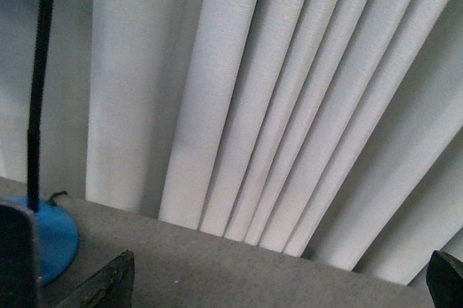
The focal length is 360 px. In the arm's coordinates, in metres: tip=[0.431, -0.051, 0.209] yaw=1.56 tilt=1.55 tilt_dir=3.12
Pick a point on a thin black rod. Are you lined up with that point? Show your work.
Thin black rod: pixel (32, 161)
Spot straight below the gripper: below the picture
Error right in the picture ≈ -0.190 m
Error up in the picture ≈ 0.243 m
Picture right, in the arm's axes = (cos(yaw), sin(yaw)) = (cos(1.56), sin(1.56)) = (0.011, 1.000)
Picture up, in the arm's axes = (-sin(yaw), cos(yaw)) = (-1.000, 0.011)
Move = error right × picture right + error up × picture up = -0.190 × (0.011, 1.000) + 0.243 × (-1.000, 0.011) = (-0.245, -0.187) m
Goal = tip + move = (0.431, -0.051) + (-0.245, -0.187) = (0.186, -0.238) m
Length of the move = √((-0.245)² + (-0.187)²) = 0.308 m
Lined up (within 0.02 m)? 0.308 ≥ 0.02, so no
